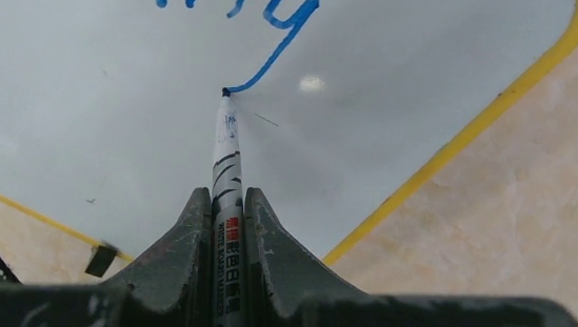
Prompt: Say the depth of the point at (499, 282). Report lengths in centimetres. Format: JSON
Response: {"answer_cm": 37.4}

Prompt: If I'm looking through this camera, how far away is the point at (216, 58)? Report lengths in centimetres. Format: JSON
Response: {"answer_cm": 18.2}

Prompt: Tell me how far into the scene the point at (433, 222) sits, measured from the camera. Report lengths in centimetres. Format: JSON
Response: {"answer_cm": 35.9}

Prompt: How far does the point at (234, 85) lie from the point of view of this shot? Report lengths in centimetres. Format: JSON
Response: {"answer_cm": 18.8}

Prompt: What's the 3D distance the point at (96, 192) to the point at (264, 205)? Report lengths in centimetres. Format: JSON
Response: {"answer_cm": 17.8}

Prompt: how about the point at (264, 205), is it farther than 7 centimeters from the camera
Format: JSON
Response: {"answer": true}

